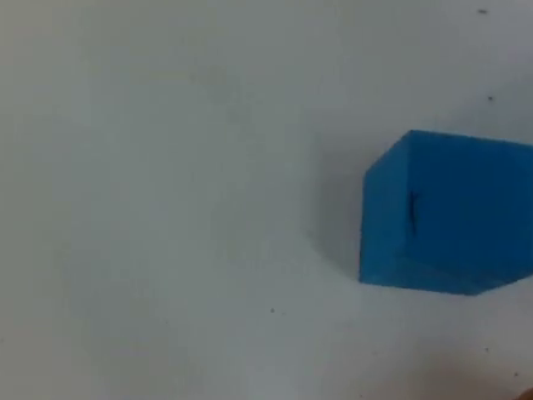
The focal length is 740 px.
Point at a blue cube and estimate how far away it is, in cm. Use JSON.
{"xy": [450, 206], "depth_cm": 27.1}
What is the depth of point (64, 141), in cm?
32.2
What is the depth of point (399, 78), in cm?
34.0
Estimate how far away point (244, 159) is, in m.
0.325
